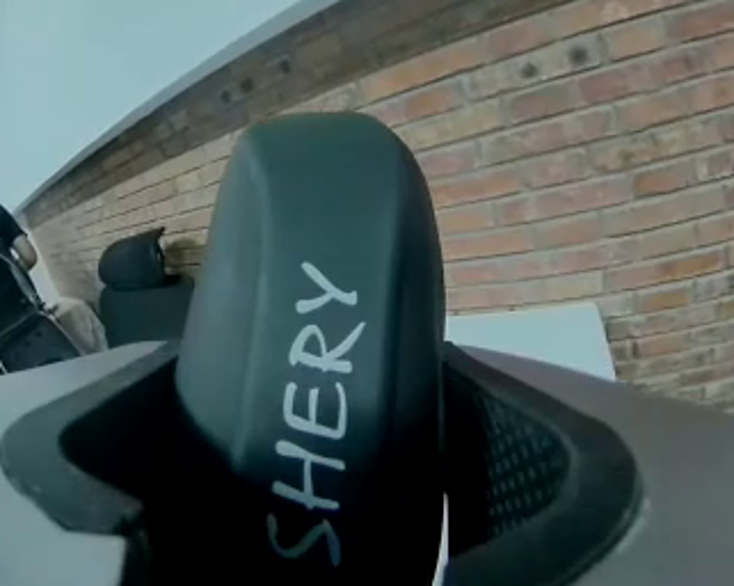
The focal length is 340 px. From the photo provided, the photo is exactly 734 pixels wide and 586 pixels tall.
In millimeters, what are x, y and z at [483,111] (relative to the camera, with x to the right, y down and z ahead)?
(217, -305, 548)

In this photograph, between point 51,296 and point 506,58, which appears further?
point 51,296

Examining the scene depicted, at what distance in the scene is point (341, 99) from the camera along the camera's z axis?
2.019ft

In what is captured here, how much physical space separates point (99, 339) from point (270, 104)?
76.47 inches

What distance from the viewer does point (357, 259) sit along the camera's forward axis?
6.9 centimetres

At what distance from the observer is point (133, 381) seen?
6.8 centimetres

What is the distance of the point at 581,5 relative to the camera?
395 millimetres

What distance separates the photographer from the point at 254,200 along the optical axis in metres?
0.075

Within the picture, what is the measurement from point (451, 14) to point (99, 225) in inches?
62.35

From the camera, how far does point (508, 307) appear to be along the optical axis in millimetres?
747

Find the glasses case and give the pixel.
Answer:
(316,371)

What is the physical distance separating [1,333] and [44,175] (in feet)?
2.364

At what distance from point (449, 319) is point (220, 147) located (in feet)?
2.310

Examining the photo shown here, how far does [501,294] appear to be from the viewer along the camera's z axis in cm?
73.6

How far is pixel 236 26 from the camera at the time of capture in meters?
0.454

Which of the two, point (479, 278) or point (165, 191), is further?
point (165, 191)

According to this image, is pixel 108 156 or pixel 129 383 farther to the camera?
pixel 108 156

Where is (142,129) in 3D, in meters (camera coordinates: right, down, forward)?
(-0.704, -0.479, 0.855)
